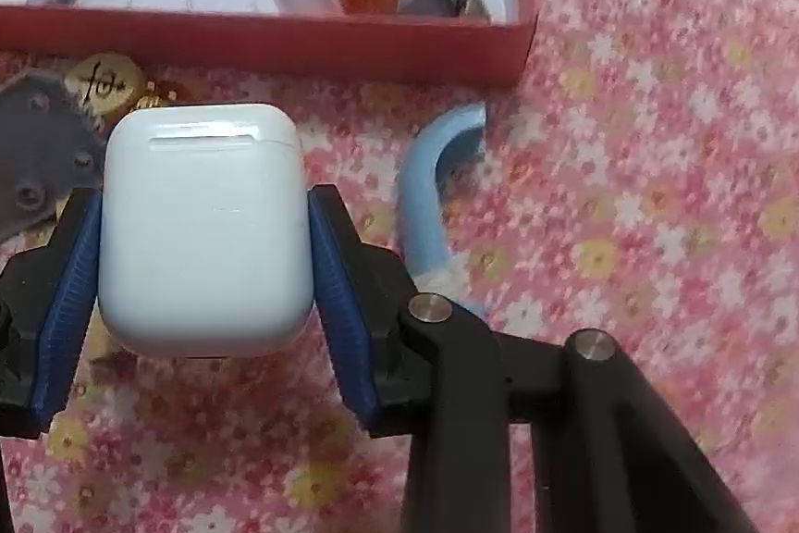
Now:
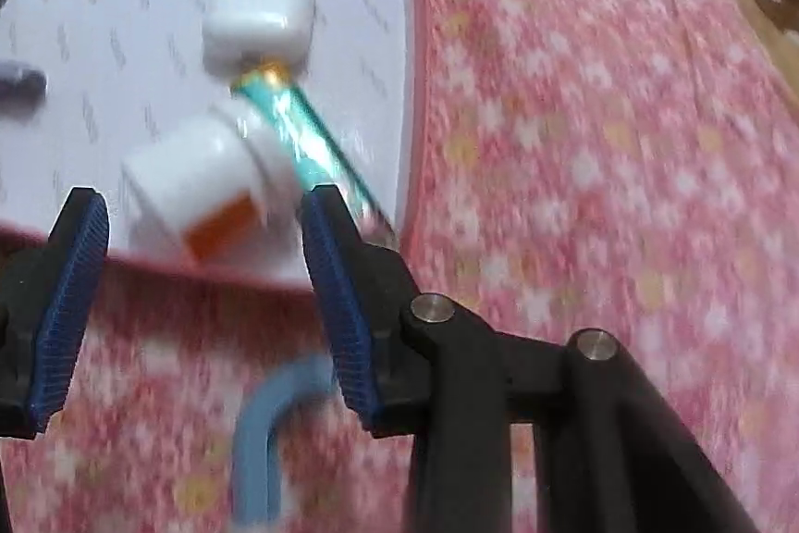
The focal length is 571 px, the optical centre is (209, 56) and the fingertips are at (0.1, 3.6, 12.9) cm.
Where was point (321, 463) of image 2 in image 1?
[481, 226]
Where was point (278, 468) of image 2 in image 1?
[441, 231]
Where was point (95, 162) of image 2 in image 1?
out of view
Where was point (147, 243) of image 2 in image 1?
[303, 6]
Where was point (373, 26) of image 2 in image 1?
out of view
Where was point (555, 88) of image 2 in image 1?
out of view
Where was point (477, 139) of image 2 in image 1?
out of view
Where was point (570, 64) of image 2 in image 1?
out of view
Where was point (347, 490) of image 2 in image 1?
[507, 252]
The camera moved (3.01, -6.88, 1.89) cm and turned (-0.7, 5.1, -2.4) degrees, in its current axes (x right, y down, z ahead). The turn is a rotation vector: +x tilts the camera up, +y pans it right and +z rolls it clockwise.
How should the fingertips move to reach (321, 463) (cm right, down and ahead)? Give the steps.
In image 1: (481, 226)
Lens distortion: too large to triangulate
Estimated depth ≈ 13.1 cm
Right of the camera ≈ 3.2 cm
Down from the camera ≈ 11.7 cm
Offset = (right, down, depth) - fingertips = (3.2, 11.7, 13.1) - (0.1, 3.6, 12.9) = (3.1, 8.1, 0.2) cm
Between the fingers? no
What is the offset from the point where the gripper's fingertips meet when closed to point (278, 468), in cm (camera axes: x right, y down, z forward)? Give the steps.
In image 1: (441, 231)
Lens distortion: too large to triangulate
Estimated depth ≈ 13.2 cm
Right of the camera ≈ 2.0 cm
Down from the camera ≈ 11.8 cm
Offset = (right, down, depth) - fingertips = (2.0, 11.8, 13.2) - (0.1, 3.6, 12.9) = (1.9, 8.2, 0.3) cm
Between the fingers? no
